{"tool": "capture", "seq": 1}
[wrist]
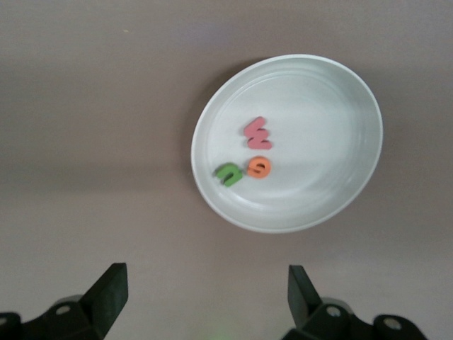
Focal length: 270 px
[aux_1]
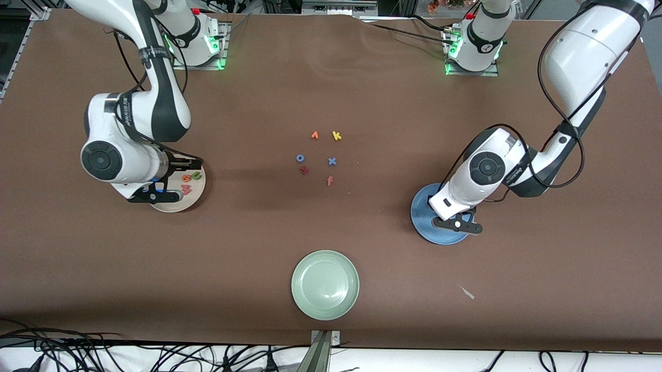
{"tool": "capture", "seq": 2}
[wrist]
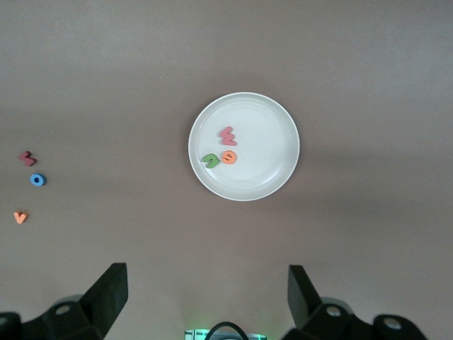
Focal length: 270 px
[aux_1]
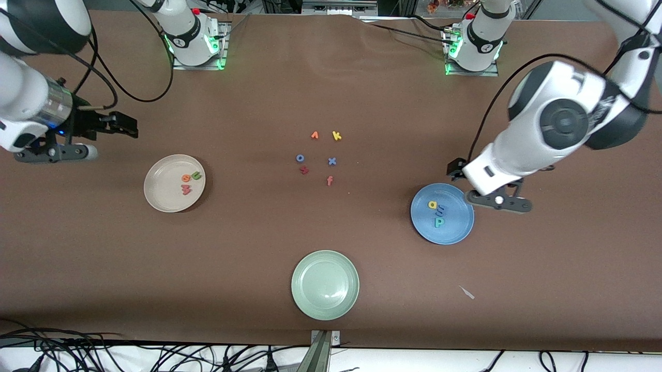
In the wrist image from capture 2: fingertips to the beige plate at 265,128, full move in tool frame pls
right: 3.2 in, then up: 3.8 in, then forward: 13.7 in
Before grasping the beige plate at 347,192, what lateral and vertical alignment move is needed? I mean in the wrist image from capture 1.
right: 6.0 in, then up: 0.7 in
